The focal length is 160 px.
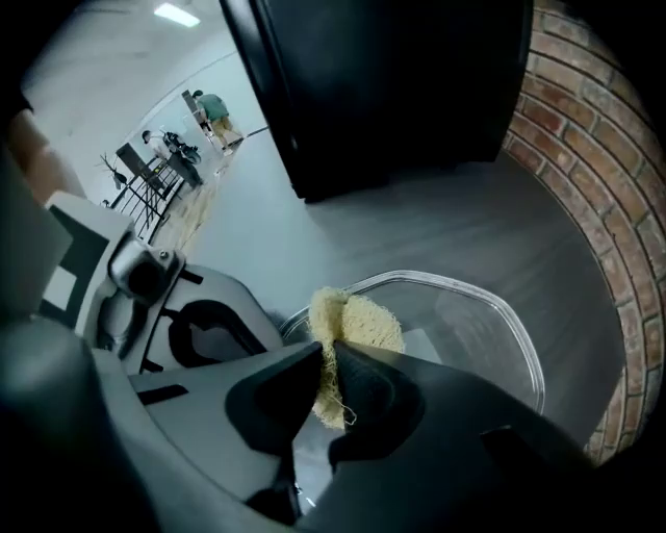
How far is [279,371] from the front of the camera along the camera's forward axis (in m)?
0.063

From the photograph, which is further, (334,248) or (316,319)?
(334,248)

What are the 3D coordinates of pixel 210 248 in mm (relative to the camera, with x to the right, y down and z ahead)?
(-213, -26, 236)

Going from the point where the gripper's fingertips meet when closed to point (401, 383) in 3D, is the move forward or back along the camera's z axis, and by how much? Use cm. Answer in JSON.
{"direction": "back", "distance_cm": 5.5}

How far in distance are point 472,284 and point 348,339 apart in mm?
149

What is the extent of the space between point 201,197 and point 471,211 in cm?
343.1

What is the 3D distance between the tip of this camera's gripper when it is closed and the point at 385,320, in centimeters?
4.8

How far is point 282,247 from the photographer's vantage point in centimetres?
20.6

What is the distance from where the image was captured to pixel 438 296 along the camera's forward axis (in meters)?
0.140

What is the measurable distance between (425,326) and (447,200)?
0.612 feet

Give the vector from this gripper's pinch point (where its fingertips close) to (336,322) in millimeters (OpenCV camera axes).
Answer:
(11, -8, 9)

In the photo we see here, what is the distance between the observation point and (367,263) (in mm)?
173

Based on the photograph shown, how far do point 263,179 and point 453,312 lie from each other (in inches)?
15.60

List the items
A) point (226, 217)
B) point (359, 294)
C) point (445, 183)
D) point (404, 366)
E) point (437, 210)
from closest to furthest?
point (404, 366) → point (359, 294) → point (437, 210) → point (445, 183) → point (226, 217)

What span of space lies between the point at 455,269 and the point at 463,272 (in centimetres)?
1.1

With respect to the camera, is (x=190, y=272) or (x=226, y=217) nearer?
(x=190, y=272)

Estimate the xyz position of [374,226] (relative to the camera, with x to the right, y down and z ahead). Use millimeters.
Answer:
(55, -47, 195)

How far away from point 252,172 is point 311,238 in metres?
0.292

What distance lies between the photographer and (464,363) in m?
0.105

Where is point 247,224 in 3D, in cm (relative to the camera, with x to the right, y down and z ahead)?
(-14.3, -6.6, 24.4)

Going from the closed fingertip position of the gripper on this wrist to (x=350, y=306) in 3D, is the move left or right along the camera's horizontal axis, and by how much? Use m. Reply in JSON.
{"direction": "right", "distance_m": 0.022}

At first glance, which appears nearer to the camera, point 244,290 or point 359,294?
point 244,290

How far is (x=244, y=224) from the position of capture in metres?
0.246

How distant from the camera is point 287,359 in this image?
7.5 centimetres

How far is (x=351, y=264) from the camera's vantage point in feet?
0.578

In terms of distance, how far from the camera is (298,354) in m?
0.084

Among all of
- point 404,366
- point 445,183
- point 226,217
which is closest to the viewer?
point 404,366
